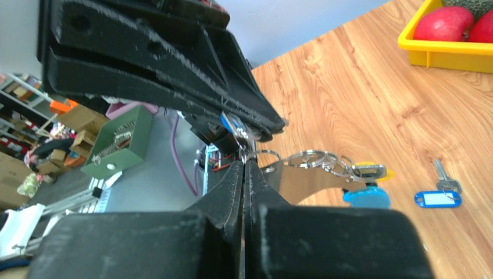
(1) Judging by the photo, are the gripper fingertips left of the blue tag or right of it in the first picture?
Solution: left
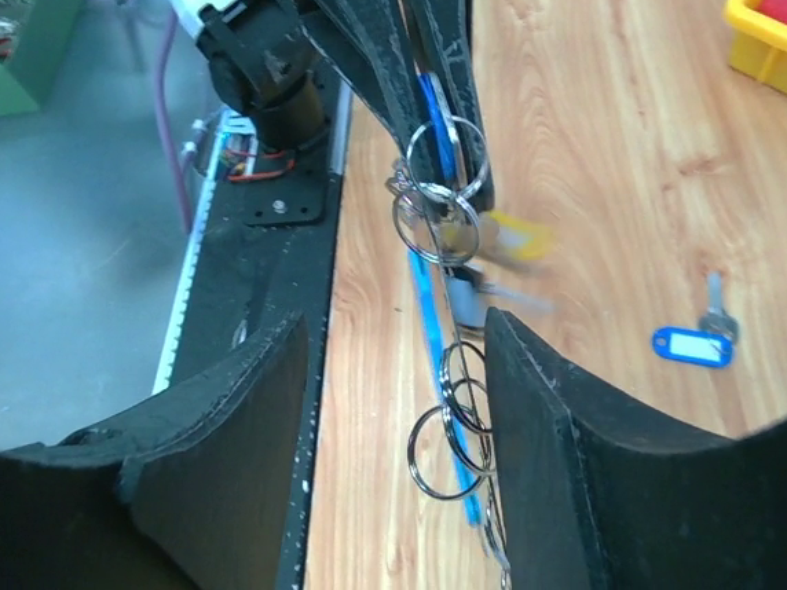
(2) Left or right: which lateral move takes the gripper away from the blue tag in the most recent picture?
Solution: left
